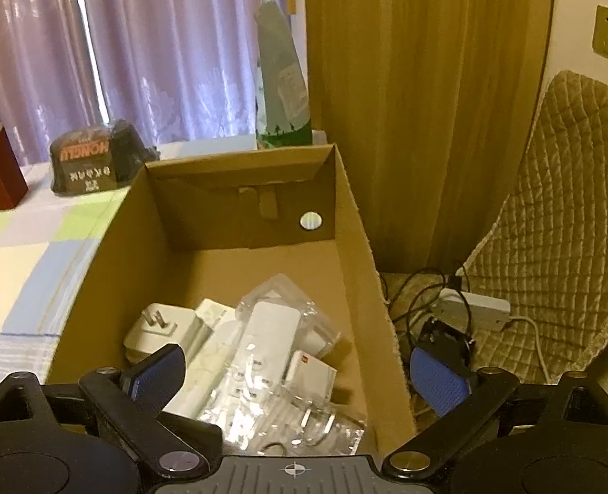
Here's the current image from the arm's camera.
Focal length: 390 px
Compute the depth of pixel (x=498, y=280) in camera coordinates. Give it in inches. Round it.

approx. 30in

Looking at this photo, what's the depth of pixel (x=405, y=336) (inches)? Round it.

approx. 29in

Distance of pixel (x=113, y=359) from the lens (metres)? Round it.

approx. 0.28m

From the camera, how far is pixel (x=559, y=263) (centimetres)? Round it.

approx. 58cm

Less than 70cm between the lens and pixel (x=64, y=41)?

no

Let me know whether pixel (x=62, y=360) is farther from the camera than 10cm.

yes

